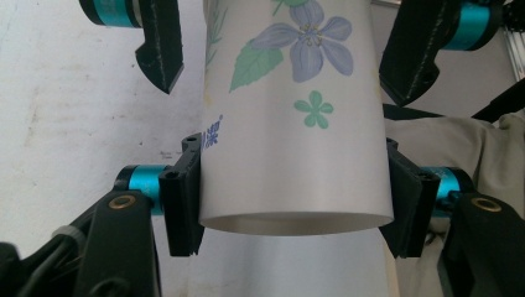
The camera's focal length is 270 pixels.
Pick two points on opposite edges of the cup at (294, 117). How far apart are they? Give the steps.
Actual size: about 4.3 cm
Edge pixels: (204, 117), (381, 117)
Size in pixels = 381 - 204 = 177 px
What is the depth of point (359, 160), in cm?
5.7
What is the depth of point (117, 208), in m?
0.06
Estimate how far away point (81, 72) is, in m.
0.21
